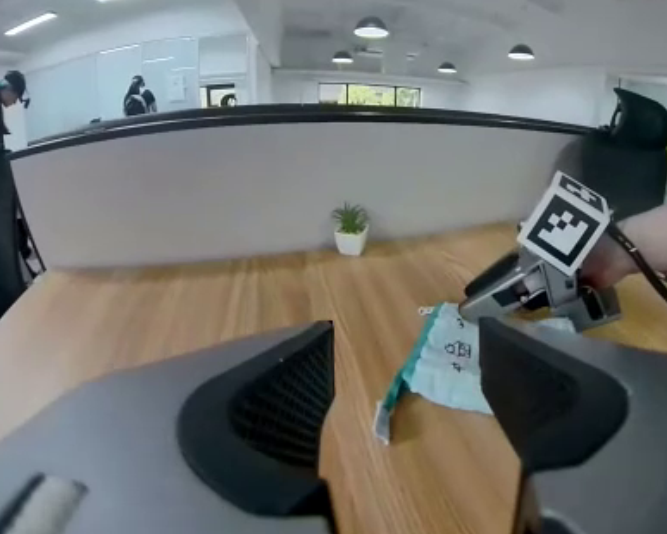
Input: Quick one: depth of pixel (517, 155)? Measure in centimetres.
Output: 47.5 centimetres
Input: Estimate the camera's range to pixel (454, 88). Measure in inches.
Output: 210.5 inches
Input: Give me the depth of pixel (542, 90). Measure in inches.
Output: 146.1 inches
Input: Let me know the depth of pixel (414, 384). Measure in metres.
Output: 0.253 metres
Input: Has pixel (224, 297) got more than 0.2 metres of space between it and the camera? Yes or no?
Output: yes
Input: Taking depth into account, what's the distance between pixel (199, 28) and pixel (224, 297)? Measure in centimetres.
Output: 545.1 centimetres
